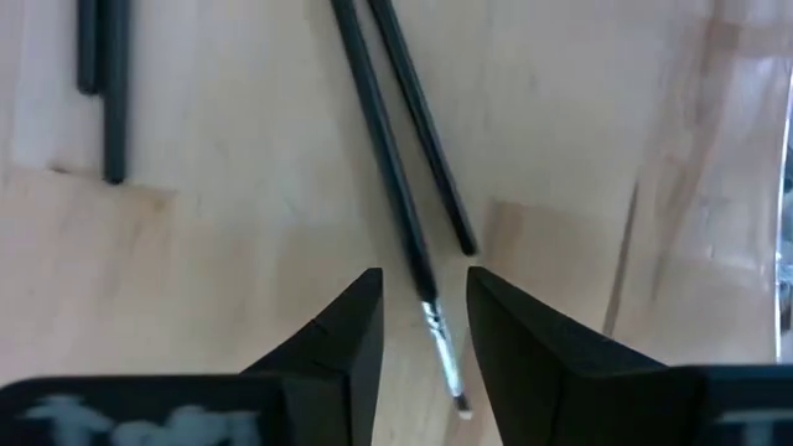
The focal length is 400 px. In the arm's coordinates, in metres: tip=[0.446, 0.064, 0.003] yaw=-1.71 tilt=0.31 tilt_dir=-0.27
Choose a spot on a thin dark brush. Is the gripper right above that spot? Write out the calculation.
Thin dark brush: at (395, 186)
Where the gripper would land: (429, 285)
Gap right in the image ≈ -0.010 m
Gap up in the image ≈ 0.028 m
Image right, in the arm's axes = (cos(yaw), sin(yaw)) = (cos(-1.71), sin(-1.71)) = (-0.139, -0.990)
Image up, in the arm's axes = (-sin(yaw), cos(yaw)) = (0.990, -0.139)
Move = gap right × image right + gap up × image up = -0.010 × (-0.139, -0.990) + 0.028 × (0.990, -0.139) = (0.029, 0.006) m
Goal = tip + move = (0.446, 0.064) + (0.029, 0.006) = (0.475, 0.070) m
Length of the move = √(0.029² + 0.006²) = 0.030 m
Lined up (within 0.02 m)? 0.030 ≥ 0.02, so no
